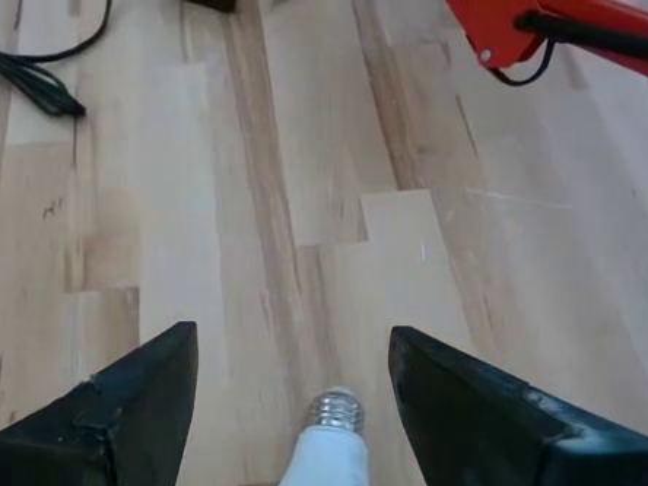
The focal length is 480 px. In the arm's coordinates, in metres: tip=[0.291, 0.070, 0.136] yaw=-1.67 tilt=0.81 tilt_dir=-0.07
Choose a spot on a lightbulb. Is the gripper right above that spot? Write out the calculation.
Lightbulb: pixel (317, 466)
Going straight down, the gripper lands at: (282, 429)
Offset right in the image: about 0.013 m
Offset up in the image: about -0.019 m
Image right, in the arm's axes = (cos(yaw), sin(yaw)) = (cos(-1.67), sin(-1.67)) = (-0.099, -0.995)
Image up, in the arm's axes = (-sin(yaw), cos(yaw)) = (0.995, -0.099)
Move = offset right * image right + offset up * image up = 0.013 * (-0.099, -0.995) + (-0.019) * (0.995, -0.099) = (-0.020, -0.011) m
New position = tip + move = (0.291, 0.070) + (-0.020, -0.011) = (0.271, 0.059) m
Distance to move = sqrt((-0.020)^2 + (-0.011)^2) = 0.023 m
Lined up (within 0.02 m)? 0.023 >= 0.02, so no
